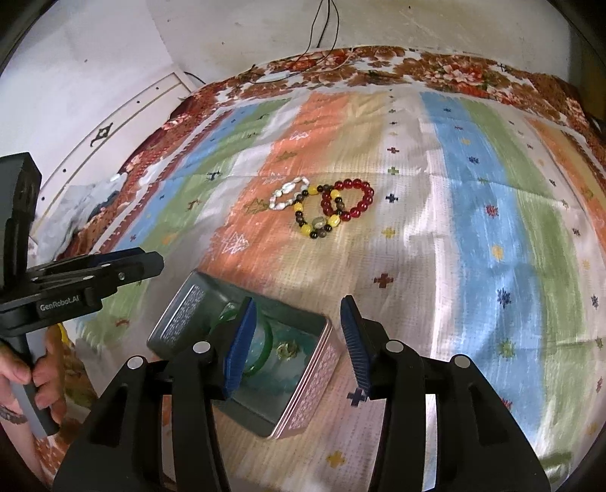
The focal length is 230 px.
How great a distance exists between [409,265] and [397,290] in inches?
1.27

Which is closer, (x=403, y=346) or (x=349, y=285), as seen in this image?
(x=403, y=346)

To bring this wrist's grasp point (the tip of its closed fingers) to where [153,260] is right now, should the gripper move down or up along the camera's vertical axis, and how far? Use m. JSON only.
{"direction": "up", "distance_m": 0.027}

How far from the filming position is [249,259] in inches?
11.12

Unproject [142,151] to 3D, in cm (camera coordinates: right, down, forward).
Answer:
(-62.8, -38.0, 70.4)

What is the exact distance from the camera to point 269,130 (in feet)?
1.613

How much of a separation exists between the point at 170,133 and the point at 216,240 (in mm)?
733

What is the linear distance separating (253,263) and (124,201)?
1.794ft

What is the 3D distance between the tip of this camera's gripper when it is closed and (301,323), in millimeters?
56

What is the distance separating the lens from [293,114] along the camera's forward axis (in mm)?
516

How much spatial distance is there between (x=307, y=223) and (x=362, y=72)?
69.3 centimetres

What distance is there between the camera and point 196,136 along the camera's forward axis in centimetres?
63.6

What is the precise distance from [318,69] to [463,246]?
2.828 feet

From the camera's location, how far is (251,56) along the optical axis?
0.833m

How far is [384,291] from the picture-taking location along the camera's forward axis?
0.701 ft

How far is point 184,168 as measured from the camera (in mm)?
505

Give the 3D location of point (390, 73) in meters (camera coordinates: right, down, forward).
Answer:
(0.294, -0.581, 0.575)

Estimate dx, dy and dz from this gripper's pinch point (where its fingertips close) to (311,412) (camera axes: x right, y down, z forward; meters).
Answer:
(0.006, 0.091, 0.019)

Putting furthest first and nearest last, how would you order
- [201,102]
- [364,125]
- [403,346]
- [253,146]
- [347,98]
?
[201,102] → [347,98] → [253,146] → [364,125] → [403,346]

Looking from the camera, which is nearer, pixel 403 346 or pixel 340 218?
pixel 403 346

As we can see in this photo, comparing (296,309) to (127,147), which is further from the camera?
(127,147)

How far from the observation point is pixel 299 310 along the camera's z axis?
0.153 meters

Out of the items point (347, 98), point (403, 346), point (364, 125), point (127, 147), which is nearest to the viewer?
point (403, 346)

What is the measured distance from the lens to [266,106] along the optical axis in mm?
627

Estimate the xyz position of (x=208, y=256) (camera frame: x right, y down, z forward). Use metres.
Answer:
(-0.126, 0.012, 0.298)

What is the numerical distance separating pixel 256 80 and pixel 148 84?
0.601 meters

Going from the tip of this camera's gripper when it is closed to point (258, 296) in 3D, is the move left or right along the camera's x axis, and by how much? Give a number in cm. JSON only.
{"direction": "left", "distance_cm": 3.4}
